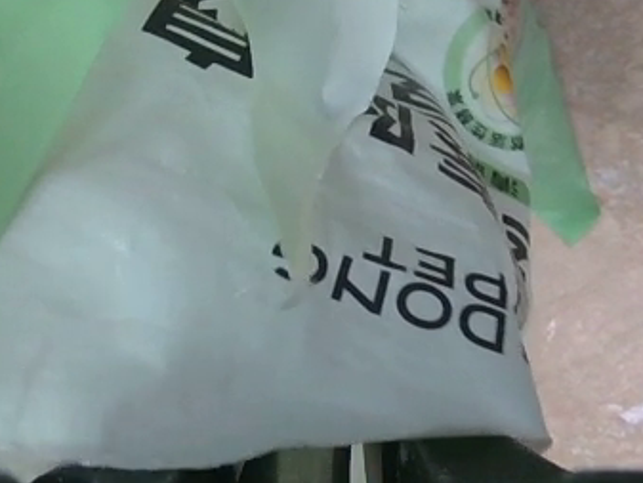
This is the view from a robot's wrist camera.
> How far back from the lens is the bag located at <170, 172>?
The bag located at <170, 172> has a depth from the camera of 0.104 metres.
> Depth reading at the spot at pixel <73, 226>?
The spot at pixel <73, 226> is at a depth of 0.100 metres.
> How far back from the lens is the spot at pixel <159, 304>?
The z-distance from the camera to the spot at pixel <159, 304> is 0.094 metres.
> Is the camera closer to the spot at pixel <281, 245> than to the spot at pixel <563, 188>?
yes
> I want the one farther from the camera, the spot at pixel <542, 104> or the spot at pixel <105, 340>.
Of the spot at pixel <542, 104> and the spot at pixel <105, 340>, the one with the larger depth is the spot at pixel <542, 104>.
> The spot at pixel <20, 459> is how far from the camera?
The distance from the camera to the spot at pixel <20, 459> is 0.089 metres.
